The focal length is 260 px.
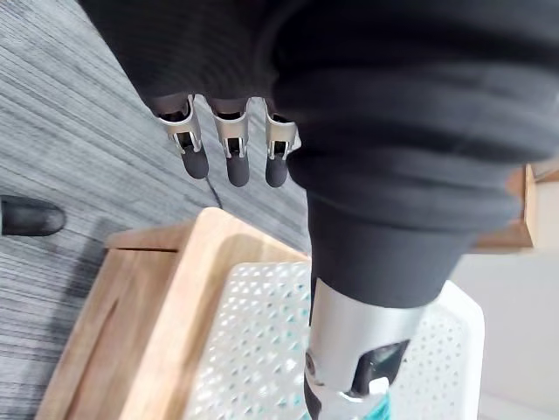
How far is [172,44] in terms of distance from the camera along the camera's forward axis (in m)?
0.062

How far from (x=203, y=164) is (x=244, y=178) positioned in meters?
0.031

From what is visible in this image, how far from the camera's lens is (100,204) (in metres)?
0.529

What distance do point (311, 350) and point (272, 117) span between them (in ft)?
0.309

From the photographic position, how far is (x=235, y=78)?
70 mm

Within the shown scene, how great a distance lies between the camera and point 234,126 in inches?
5.05

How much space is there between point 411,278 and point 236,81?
0.068m

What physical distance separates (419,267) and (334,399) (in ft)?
0.209

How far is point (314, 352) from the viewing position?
0.087m

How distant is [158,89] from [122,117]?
594mm

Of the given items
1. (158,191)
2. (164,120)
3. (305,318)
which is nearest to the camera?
(164,120)

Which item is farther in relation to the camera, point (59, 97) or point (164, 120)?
point (59, 97)

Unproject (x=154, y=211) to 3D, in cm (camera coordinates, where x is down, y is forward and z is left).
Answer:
(-2.0, 59.1, 29.1)

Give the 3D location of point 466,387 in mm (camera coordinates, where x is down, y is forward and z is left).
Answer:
(162, 252, -179)

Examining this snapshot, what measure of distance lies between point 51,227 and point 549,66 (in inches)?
24.75

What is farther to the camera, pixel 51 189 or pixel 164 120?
pixel 51 189

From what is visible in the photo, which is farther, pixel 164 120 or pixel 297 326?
pixel 297 326

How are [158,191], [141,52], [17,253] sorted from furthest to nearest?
[158,191], [17,253], [141,52]

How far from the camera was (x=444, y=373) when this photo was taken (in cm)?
26.7

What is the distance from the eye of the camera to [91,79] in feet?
1.737

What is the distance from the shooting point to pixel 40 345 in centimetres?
45.6

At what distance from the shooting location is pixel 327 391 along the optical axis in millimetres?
92

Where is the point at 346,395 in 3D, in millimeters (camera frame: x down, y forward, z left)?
(60, 90, -22)
